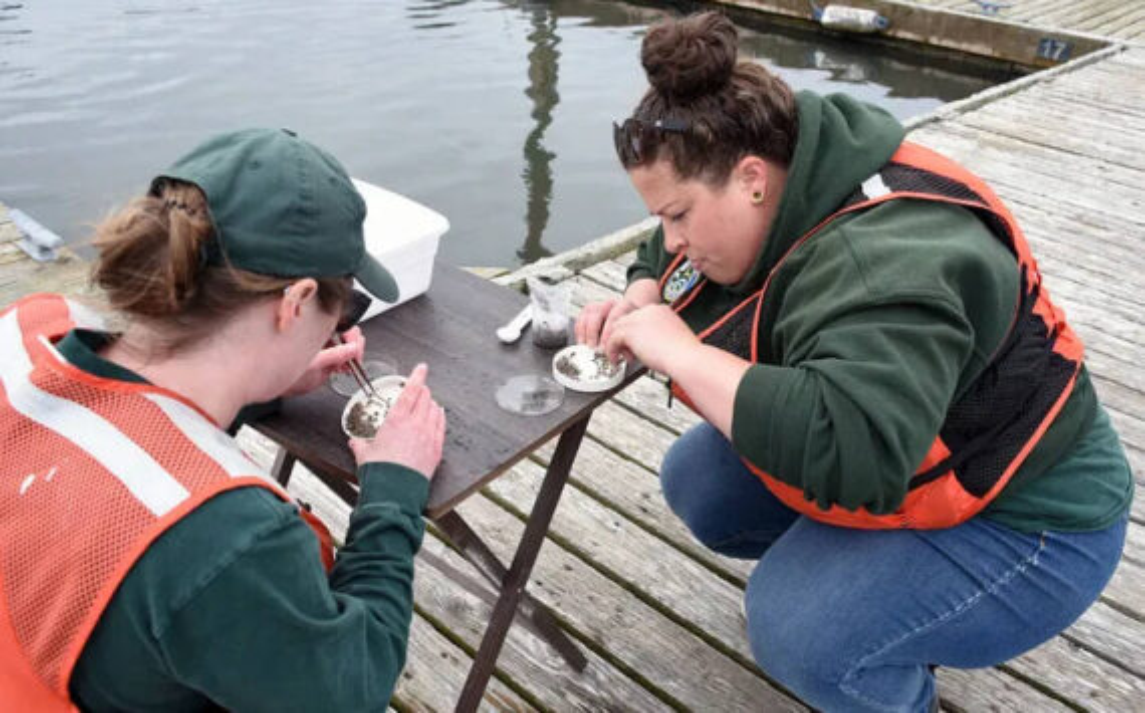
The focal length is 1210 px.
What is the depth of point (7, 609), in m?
1.084
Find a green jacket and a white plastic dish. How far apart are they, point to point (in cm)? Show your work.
Green jacket: pixel (886, 338), depth ≈ 121.8 cm
White plastic dish: pixel (400, 240), depth ≈ 164.5 cm
Gap in the image plane ≈ 56.9 cm
Depth gap = 164.5 - 121.8 = 42.7 cm
Total distance = sqrt(gap in the image plane^2 + depth gap^2) = sqrt(56.9^2 + 42.7^2) = 71.1 cm
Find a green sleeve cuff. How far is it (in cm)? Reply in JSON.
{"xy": [392, 487], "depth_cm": 131.3}
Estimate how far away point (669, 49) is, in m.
1.380
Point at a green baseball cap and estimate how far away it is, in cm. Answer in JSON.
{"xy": [282, 207], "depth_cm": 119.1}
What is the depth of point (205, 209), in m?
1.168
